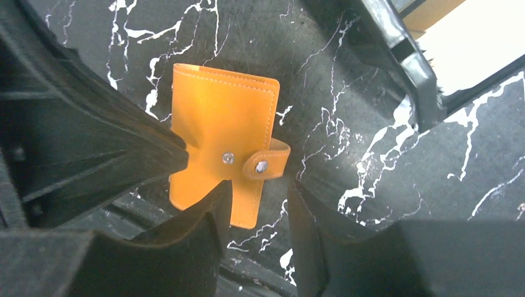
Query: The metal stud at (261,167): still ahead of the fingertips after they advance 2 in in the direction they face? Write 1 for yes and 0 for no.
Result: 0
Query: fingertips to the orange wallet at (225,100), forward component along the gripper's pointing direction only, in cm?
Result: It's 4.9 cm.
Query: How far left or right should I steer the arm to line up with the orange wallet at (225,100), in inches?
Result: Something like 0.8 in to the left.
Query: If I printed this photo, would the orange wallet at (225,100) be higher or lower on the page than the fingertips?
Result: In the photo, the orange wallet at (225,100) appears higher than the fingertips.
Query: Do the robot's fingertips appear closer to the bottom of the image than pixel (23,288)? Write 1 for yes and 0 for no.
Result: 0.
